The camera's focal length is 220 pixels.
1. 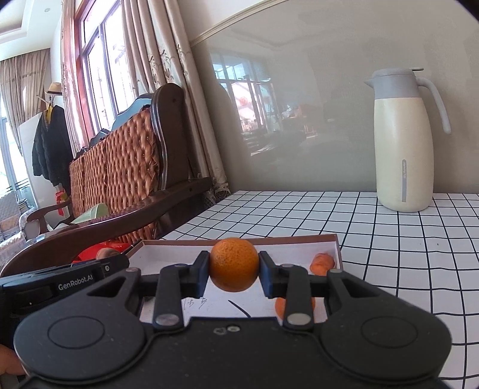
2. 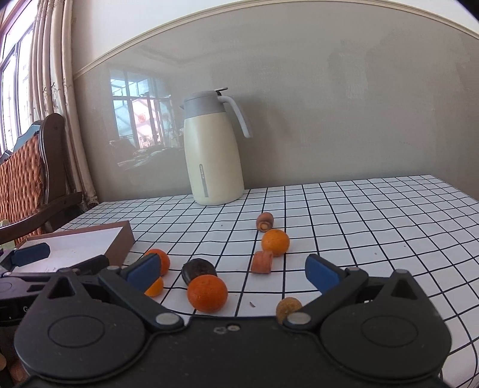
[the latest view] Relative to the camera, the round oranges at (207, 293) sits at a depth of 8 inches.
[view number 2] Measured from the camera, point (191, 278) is 10 inches away.
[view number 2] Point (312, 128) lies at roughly 22 inches from the camera.
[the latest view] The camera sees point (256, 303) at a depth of 9 inches.
